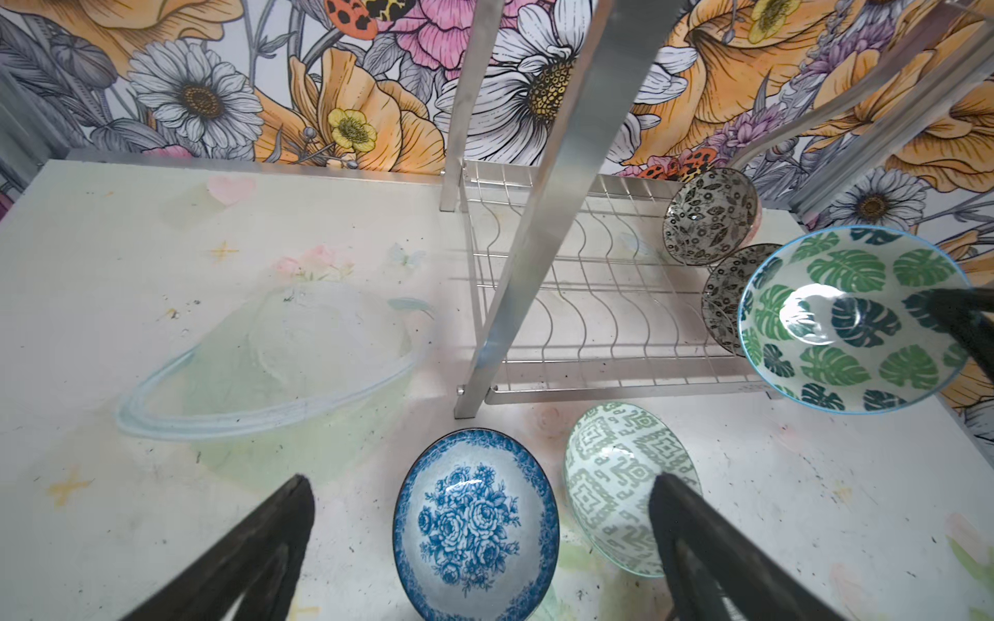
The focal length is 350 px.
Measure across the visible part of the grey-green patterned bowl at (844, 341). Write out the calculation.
Actual span ~ 12.4 cm
Opposite edges: (850, 412), (856, 226)
Apparent span = sqrt((856 - 850)**2 + (412 - 226)**2) = 186 px
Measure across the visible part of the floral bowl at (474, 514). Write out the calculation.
Actual span ~ 11.7 cm
Opposite edges: (393, 524), (558, 524)
Apparent span = 558 - 393 = 165 px
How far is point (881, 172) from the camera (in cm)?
59.8
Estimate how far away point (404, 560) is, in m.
0.231
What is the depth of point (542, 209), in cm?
14.0
